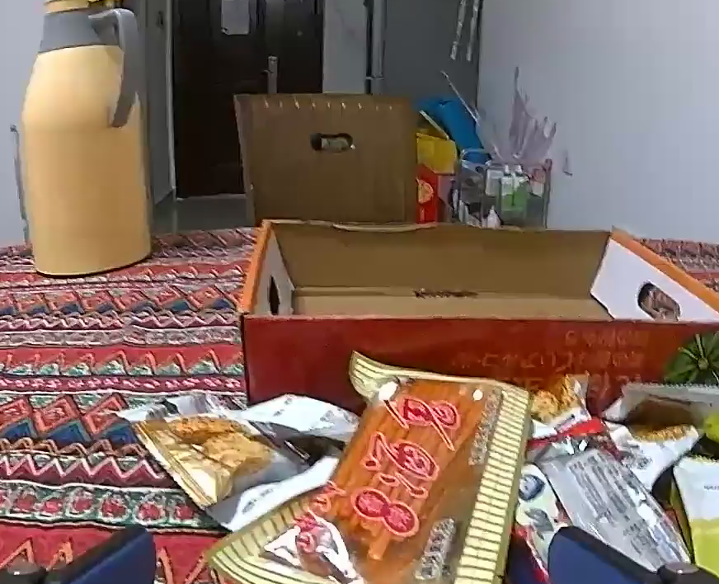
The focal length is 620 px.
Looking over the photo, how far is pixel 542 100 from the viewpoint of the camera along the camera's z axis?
2.229 m

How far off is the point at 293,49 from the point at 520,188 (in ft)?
10.409

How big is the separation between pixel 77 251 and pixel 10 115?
240.6cm

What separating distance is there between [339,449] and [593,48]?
1.894 meters

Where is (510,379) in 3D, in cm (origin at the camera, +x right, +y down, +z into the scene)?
(8.7, 4.9, 34.4)

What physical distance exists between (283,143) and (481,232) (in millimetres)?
795

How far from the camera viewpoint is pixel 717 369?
356 mm

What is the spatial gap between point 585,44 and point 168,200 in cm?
343.8

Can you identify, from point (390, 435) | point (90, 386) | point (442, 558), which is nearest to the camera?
point (442, 558)

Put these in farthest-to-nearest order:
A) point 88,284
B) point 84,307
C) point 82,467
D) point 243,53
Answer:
point 243,53, point 88,284, point 84,307, point 82,467

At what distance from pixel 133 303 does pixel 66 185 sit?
0.553 ft

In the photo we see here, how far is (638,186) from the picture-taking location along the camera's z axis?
5.096ft

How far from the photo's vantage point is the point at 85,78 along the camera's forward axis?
22.23 inches

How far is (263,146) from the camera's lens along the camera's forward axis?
1.236m

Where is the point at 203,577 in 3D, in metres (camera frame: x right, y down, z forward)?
(-0.066, 0.118, 0.232)

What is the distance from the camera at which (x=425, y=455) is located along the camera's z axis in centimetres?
24.2

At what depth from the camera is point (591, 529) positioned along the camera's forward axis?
214 millimetres

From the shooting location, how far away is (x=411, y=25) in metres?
2.968

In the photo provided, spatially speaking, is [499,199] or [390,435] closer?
[390,435]

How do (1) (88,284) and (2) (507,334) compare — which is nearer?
(2) (507,334)

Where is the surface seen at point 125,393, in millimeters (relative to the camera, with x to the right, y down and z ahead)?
(-154, 63, 382)

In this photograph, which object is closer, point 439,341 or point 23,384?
point 439,341

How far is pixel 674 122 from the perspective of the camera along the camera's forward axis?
1.363 metres
